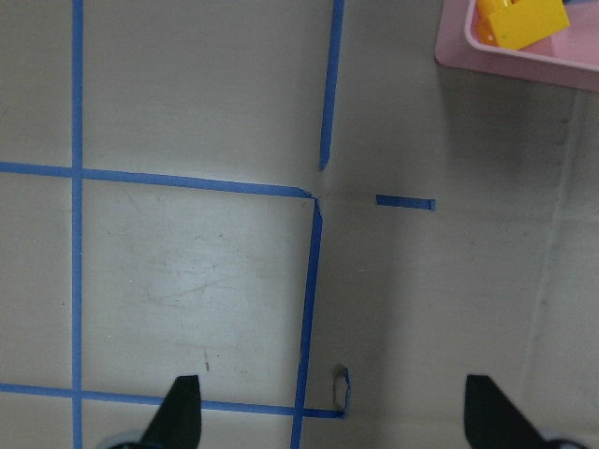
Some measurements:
Camera-to-yellow block at pixel (525, 20) range in centimeters?
=> 38.1
Let me check the distance from pixel (77, 104) to the yellow block at pixel (525, 20). (Unit: centimeters)
=> 41.4
Where along the depth axis is pixel (545, 392), counting from the camera in centimeters?
=> 49.1
what depth is pixel (400, 32) at
(Unit: centimeters)
=> 40.0
Nearer to camera: pixel (522, 383), or pixel (77, 104)?
=> pixel (77, 104)
Estimate depth: pixel (357, 207). (Unit: centimeters)
=> 43.9
camera to pixel (387, 222) distance pls
(Unit: centimeters)
=> 44.2
